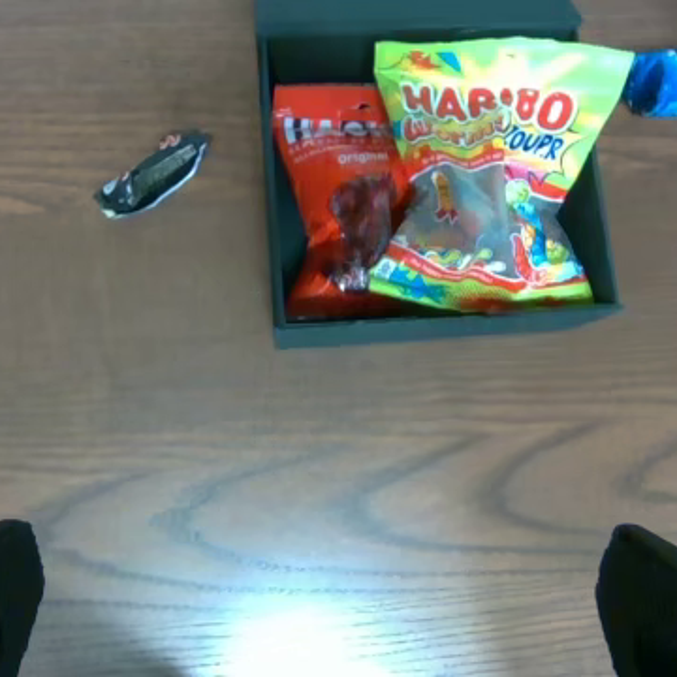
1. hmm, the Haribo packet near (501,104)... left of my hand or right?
Right.
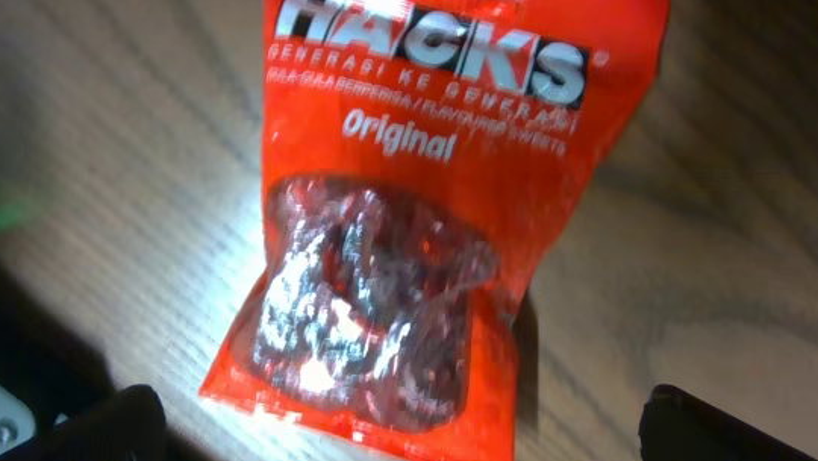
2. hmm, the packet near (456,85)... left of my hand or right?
Right.
